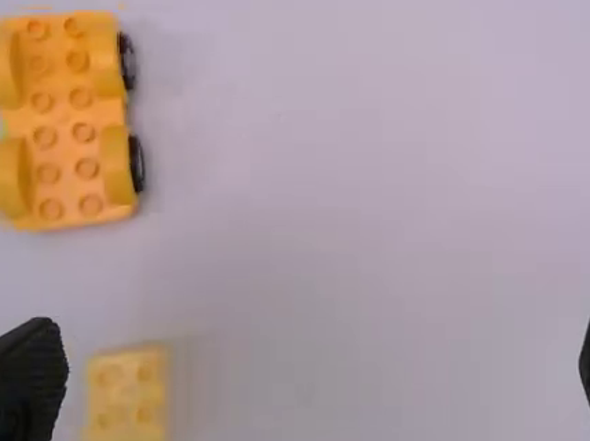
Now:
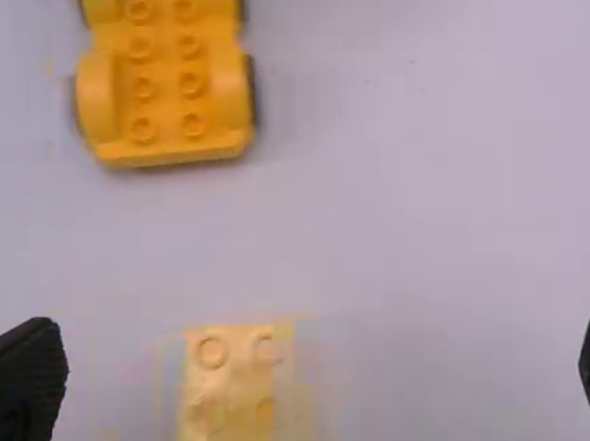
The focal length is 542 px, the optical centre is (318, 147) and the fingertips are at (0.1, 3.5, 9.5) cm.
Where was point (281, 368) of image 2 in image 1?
[159, 384]
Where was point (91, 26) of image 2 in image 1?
out of view
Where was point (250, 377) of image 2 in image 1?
[140, 392]
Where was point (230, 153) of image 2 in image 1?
[120, 218]
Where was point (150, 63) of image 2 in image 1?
[51, 149]
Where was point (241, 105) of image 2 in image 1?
[127, 184]
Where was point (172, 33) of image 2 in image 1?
[69, 121]
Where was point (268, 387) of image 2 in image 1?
[153, 399]
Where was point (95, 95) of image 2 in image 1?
[5, 182]
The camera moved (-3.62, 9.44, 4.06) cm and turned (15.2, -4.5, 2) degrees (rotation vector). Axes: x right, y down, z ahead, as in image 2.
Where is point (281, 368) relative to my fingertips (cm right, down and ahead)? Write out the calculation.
Same point in image 1: (159, 384)
Lens distortion: small
With the camera's turn undone = (159, 384) rotated by (-15.2, 4.5, -2) degrees = (193, 581)
Disparity in y = 581 − 368 = 213 px
Pixels from centre = 581 − 147 = 434 px
Depth = (focal length × move down − pixels from centre × move ahead) / disparity = (542 × 9.44 − 434 × 4.06) / 213 = (5116.48 − 1762.04) / 213 = 3354.44 / 213 = 15.7 cm
Right of the camera = (x − centre x) × depth / focal length = (281 − 318) × 15.7 / 542 = -1.1 cm
Down from the camera = (y − centre y) × depth / focal length = (368 − 147) × 15.7 / 542 = 6.4 cm
Offset = (right, down, depth) − fingertips = (-1.1, 6.4, 15.7) − (0.1, 3.5, 9.5) = (-1.2, 2.9, 6.2) cm
Is that point where the fingertips would close? no
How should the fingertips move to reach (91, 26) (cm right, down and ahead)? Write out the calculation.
Same point in image 1: out of view, so can't triangulate
Estimated depth ≈ 19.5 cm
Right of the camera = (x − centre x) × depth / focal length = (91 − 318) × 19.5 / 542 = -8.2 cm
Down from the camera = (y − centre y) × depth / focal length = (26 − 147) × 19.5 / 542 = -4.4 cm
Offset = (right, down, depth) − fingertips = (-8.2, -4.4, 19.5) − (0.1, 3.5, 9.5) = (-8.3, -7.9, 10.0) cm
Is that point where the fingertips would close? no
